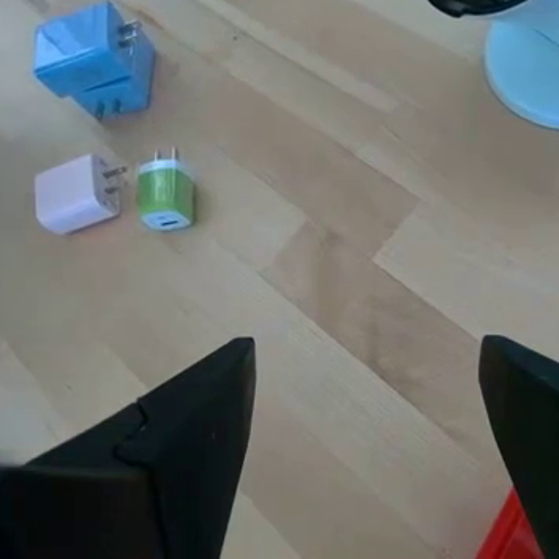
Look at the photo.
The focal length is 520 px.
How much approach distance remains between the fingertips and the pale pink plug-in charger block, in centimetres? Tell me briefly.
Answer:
I'd say 22.4 centimetres.
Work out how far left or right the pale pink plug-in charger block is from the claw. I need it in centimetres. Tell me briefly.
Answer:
Roughly 16.9 centimetres left for the pale pink plug-in charger block.
